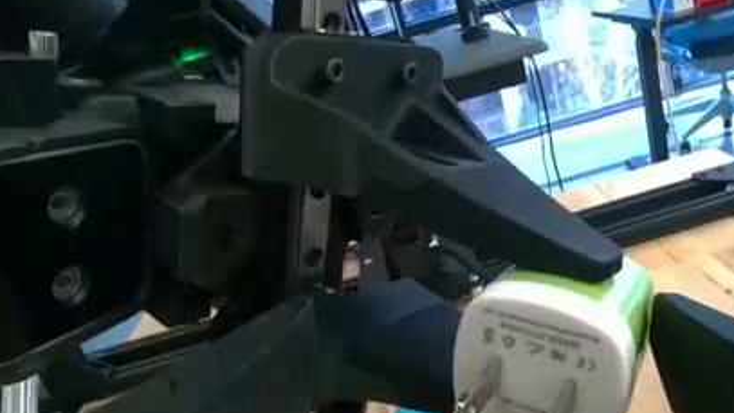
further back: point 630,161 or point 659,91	point 630,161
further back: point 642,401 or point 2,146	point 642,401
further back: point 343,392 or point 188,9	point 188,9
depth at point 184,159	14.3cm
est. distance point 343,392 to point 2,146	8.4cm
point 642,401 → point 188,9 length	35.8cm
